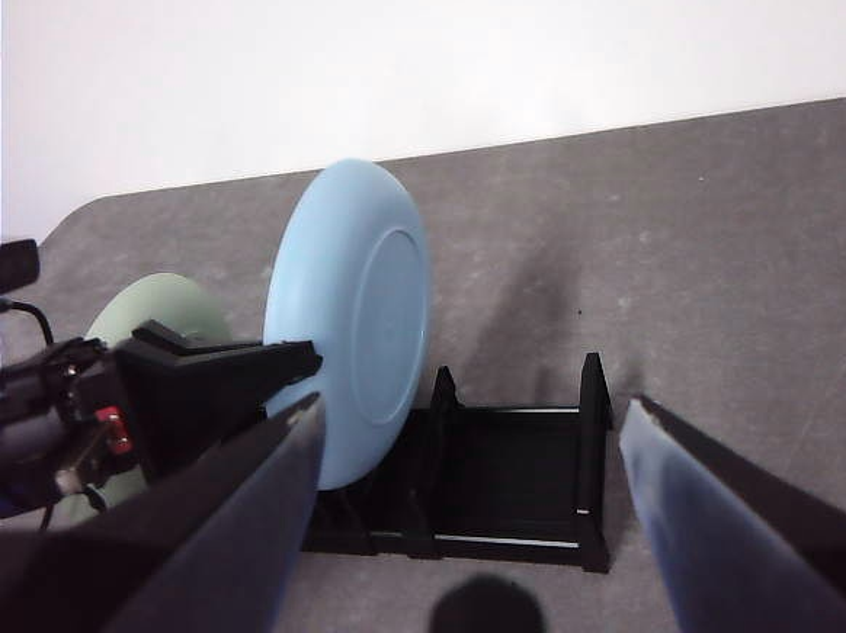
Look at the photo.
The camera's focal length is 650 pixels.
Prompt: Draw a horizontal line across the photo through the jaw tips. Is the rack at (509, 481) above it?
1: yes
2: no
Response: 2

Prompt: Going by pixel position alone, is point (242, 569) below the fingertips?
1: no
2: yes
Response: 2

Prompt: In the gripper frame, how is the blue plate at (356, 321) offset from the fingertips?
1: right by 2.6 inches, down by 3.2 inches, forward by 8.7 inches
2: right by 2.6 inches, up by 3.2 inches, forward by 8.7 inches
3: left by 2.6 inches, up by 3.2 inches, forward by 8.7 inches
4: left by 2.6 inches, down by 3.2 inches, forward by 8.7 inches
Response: 4

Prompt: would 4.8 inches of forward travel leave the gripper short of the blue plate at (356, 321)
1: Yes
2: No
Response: 1

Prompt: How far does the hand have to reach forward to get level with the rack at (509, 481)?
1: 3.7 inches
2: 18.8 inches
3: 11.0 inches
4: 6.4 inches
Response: 3

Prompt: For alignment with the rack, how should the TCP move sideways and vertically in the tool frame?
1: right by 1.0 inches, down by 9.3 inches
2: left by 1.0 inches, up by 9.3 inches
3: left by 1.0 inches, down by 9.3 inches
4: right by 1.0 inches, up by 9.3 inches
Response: 1

